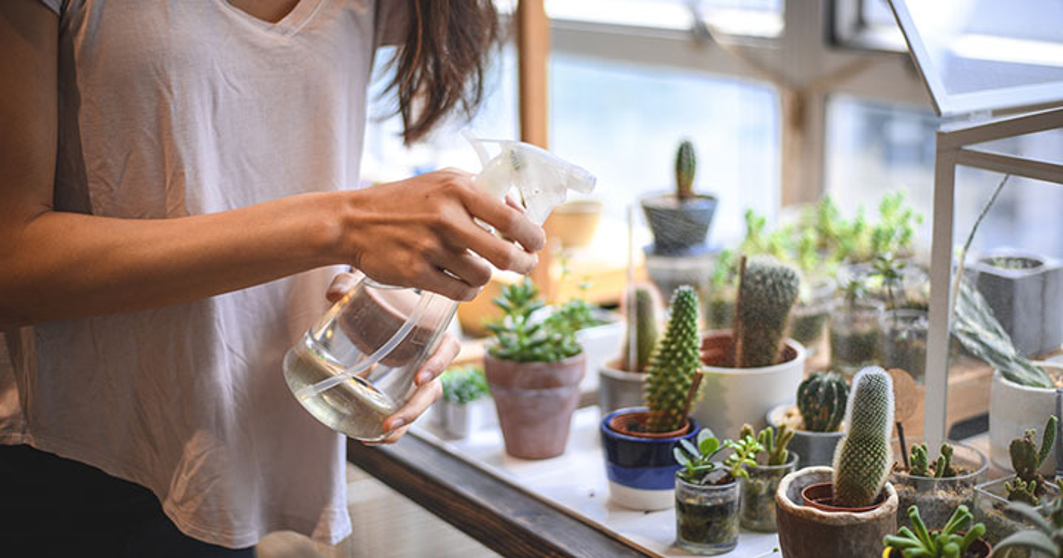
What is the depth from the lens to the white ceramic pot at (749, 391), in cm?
103.9
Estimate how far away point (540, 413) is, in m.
1.108
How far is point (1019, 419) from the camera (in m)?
0.847
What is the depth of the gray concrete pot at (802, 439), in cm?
93.9
